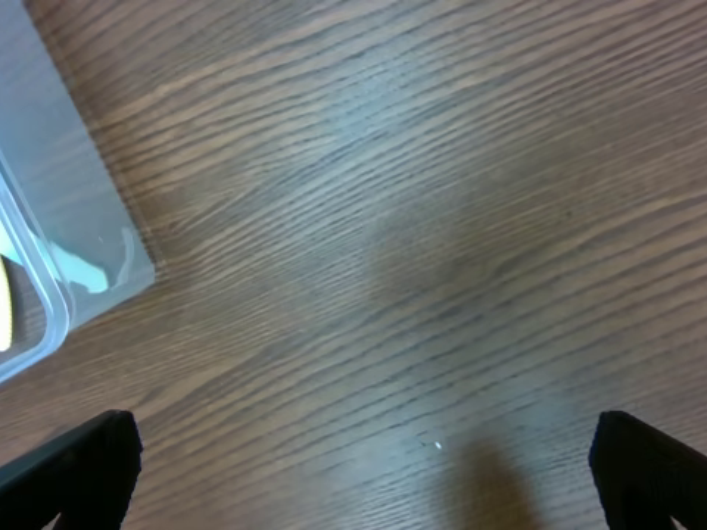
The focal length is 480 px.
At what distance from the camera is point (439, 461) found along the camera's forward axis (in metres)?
0.289

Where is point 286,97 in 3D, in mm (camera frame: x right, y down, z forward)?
(-37, -93, 265)

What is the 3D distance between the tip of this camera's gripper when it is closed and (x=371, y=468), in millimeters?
221

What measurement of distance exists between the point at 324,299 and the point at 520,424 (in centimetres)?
13.6

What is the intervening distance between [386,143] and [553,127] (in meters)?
0.088

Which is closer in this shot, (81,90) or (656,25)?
(656,25)

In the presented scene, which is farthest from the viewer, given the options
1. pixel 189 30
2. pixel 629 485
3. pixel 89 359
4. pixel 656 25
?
pixel 89 359

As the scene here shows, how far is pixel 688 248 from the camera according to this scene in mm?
250

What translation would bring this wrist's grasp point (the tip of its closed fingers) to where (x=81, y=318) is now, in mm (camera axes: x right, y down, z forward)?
(-122, -10, 119)

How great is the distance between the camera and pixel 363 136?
26.3cm

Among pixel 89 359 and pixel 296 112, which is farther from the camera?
pixel 89 359

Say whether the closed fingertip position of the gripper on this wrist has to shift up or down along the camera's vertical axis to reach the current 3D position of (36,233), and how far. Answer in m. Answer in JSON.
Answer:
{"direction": "up", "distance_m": 0.047}

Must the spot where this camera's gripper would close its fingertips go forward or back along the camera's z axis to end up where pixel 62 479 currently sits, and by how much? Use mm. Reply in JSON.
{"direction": "back", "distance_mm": 22}

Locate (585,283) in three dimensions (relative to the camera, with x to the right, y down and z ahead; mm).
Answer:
(127, 10, 260)

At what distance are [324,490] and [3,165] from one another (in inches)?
9.72

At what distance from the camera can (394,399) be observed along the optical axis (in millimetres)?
286

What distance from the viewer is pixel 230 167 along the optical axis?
275mm

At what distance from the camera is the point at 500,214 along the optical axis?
0.853ft

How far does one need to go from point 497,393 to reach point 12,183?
0.855 ft

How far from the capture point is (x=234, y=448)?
30.6cm

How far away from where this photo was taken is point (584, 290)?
0.261 m

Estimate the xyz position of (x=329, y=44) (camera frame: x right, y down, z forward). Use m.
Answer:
(-0.013, -0.119, 0.257)

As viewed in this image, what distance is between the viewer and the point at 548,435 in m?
0.277

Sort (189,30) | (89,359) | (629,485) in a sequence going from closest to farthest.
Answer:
1. (629,485)
2. (189,30)
3. (89,359)

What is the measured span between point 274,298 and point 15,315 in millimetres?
173

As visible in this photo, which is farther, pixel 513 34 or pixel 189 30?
pixel 189 30

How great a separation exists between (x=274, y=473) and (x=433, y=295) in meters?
0.154
